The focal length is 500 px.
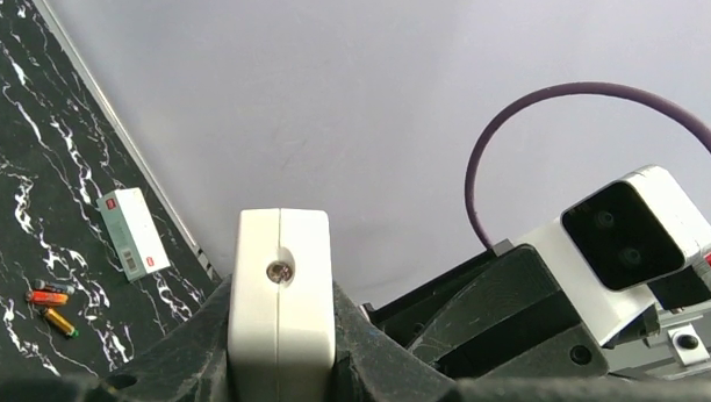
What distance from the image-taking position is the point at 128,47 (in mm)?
722

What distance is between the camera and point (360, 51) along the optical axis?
0.712 meters

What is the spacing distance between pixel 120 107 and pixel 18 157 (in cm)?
27.4

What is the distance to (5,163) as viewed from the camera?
1.584ft

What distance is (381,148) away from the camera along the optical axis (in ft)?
2.510

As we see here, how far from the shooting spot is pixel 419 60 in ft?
2.340

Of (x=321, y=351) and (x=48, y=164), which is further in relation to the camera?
(x=48, y=164)

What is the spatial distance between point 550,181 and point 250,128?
17.85 inches

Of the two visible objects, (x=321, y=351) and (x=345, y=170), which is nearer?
(x=321, y=351)

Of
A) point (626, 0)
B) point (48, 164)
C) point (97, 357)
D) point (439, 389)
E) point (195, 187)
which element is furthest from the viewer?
point (195, 187)

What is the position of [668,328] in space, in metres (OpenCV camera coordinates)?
(0.494, 0.204, 0.851)

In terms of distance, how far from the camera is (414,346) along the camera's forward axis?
0.652 feet

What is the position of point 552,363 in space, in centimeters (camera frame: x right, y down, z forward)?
(7.8, 6.5, 20.8)

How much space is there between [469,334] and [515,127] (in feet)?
1.936

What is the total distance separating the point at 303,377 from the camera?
0.302ft

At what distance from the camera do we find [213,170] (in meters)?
0.793

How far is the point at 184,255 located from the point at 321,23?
392mm

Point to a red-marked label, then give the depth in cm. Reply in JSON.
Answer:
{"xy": [148, 261], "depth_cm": 59.9}
